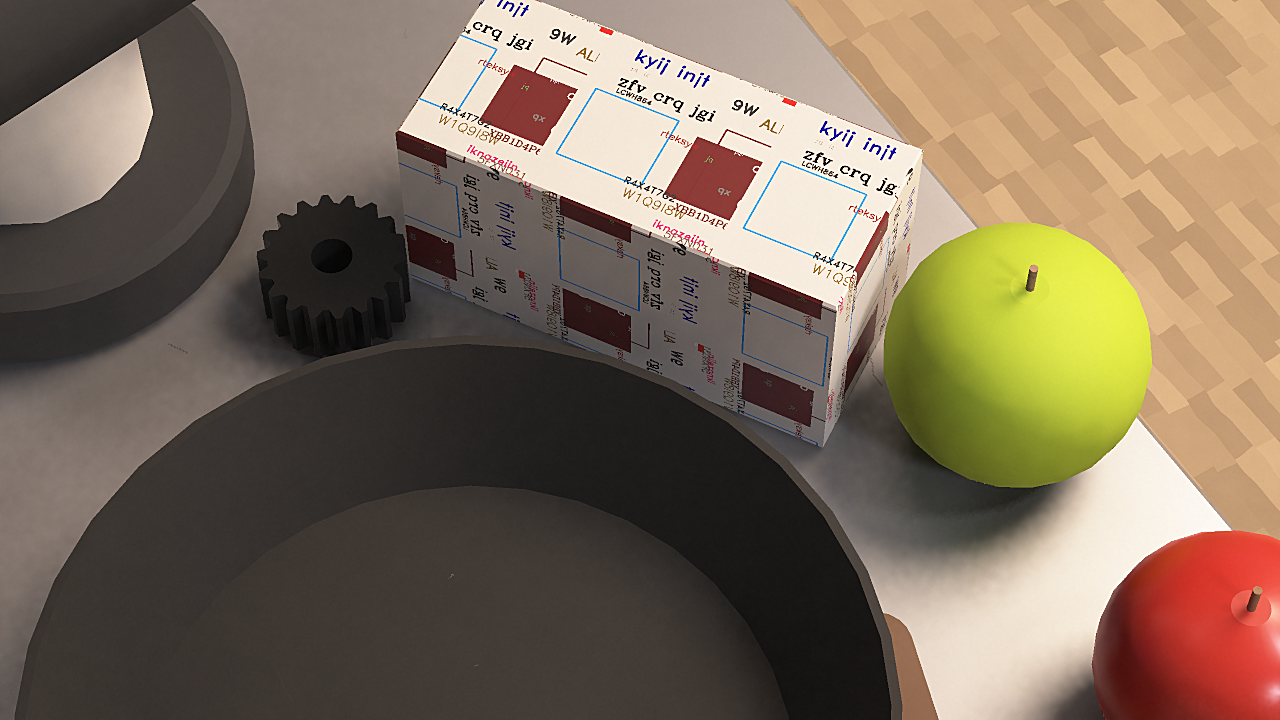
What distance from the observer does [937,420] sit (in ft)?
2.936

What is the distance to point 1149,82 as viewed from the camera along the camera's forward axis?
2072mm

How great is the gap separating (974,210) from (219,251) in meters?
1.107

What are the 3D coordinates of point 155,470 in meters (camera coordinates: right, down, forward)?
(-0.137, 0.031, 0.885)

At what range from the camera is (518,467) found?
92.5cm

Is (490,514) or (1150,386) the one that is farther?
(1150,386)

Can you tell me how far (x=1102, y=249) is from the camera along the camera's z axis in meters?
2.002

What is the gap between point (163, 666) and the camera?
2.938ft

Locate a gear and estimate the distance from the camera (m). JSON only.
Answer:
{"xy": [334, 276], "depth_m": 0.948}

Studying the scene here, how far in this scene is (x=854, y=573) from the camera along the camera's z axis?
2.847 feet

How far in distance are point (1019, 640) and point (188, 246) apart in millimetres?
276

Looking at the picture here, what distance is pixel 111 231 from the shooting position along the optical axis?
941 mm

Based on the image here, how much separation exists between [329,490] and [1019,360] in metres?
0.206

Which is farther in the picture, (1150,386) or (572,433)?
(1150,386)

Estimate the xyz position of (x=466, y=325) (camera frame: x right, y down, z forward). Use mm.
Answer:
(-54, -11, 965)

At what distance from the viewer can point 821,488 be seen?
3.068 feet

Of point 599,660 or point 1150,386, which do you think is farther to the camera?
point 1150,386

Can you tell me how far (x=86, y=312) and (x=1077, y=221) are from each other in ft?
3.827
